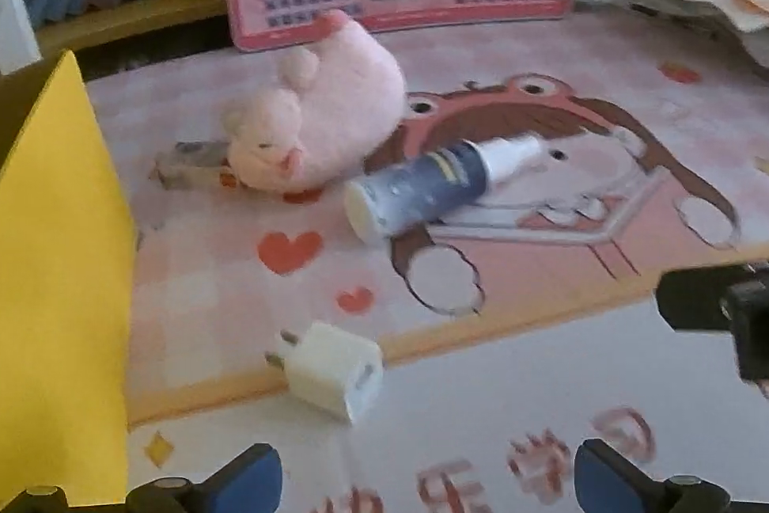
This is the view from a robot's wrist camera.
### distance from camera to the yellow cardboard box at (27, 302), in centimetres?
around 15.8cm

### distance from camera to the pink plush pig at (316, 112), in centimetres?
around 29.2cm

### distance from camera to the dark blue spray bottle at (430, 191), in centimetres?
around 29.1cm

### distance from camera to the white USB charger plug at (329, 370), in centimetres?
around 22.0cm

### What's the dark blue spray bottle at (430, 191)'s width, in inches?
around 1.3in

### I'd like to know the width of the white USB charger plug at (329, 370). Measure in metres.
around 0.033m

